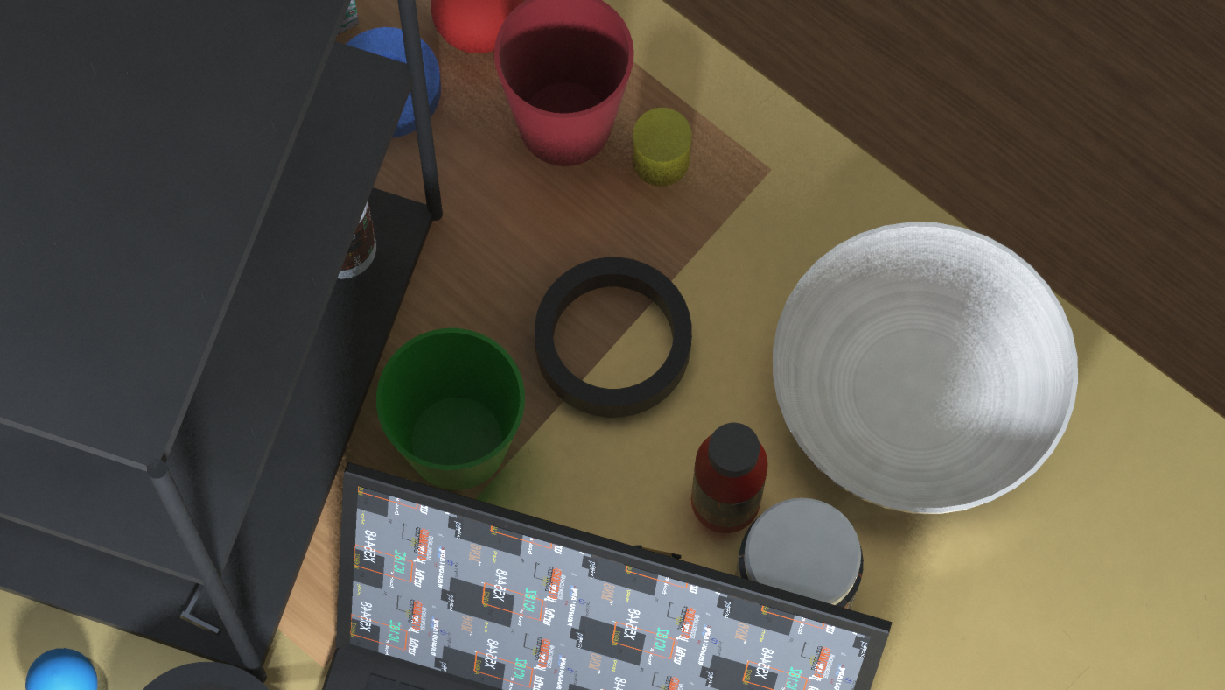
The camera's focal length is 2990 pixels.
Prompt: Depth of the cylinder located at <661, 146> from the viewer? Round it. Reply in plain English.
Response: The cylinder located at <661, 146> lies at roughly 6ft from the camera.

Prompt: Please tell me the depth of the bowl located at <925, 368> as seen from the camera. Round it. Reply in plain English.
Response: The camera sees the bowl located at <925, 368> at a depth of 6ft.

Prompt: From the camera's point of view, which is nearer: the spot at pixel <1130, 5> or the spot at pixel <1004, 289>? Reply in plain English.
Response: Comparing how far the spot at pixel <1130, 5> and the spot at pixel <1004, 289> are from the camera, the nearer is the spot at pixel <1004, 289>.

